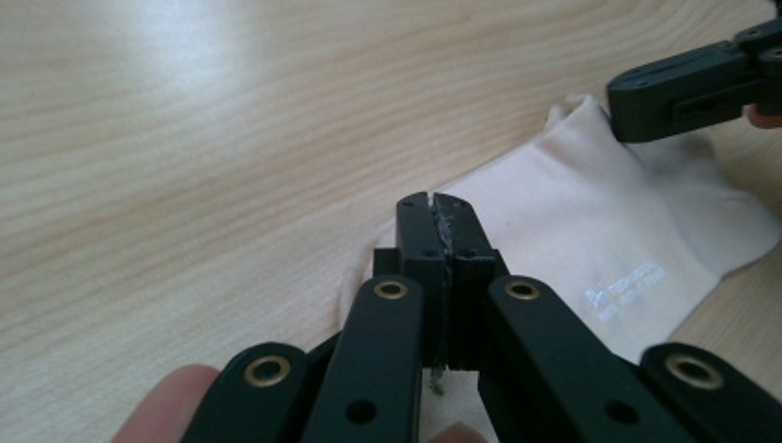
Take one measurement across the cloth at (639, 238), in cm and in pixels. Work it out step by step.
Physical size: about 8.7 cm
Edges: (546, 129), (695, 303)
Apparent size = sqrt((695 - 546)^2 + (303 - 129)^2) = 229 px
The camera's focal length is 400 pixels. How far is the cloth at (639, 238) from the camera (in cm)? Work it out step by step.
Distance from the camera = focal length * physical size / apparent size = 400 * 8.7 / 229 = 15.2 cm
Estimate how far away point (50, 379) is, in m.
0.091
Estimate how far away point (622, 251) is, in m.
0.153
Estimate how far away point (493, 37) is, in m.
0.217
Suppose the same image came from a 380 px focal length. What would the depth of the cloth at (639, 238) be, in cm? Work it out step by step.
Distance from the camera = focal length * physical size / apparent size = 380 * 8.7 / 229 = 14.4 cm
